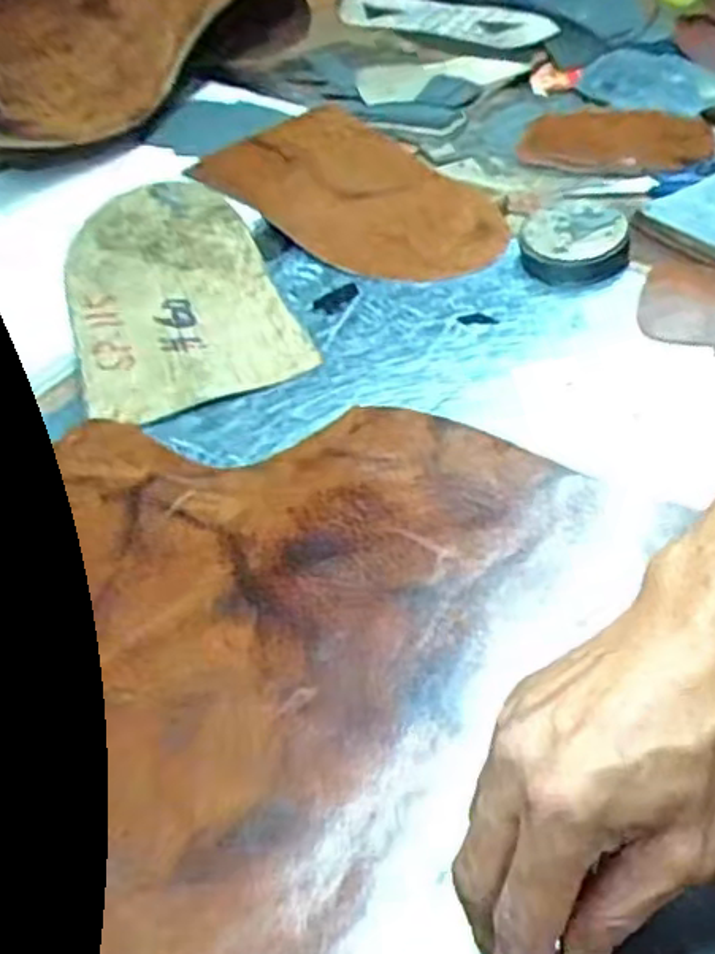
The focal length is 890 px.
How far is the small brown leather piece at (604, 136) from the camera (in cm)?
81.7
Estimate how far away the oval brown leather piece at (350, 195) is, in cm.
73.6
